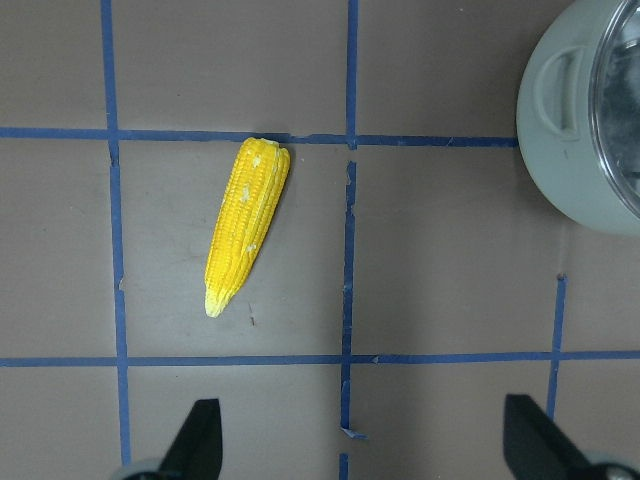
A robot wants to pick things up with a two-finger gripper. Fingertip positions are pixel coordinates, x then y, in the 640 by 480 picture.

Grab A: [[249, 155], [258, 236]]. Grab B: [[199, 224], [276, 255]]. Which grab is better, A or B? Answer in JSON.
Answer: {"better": "B", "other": "too_narrow"}

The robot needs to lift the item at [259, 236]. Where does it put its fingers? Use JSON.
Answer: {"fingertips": [[209, 217], [274, 240]]}

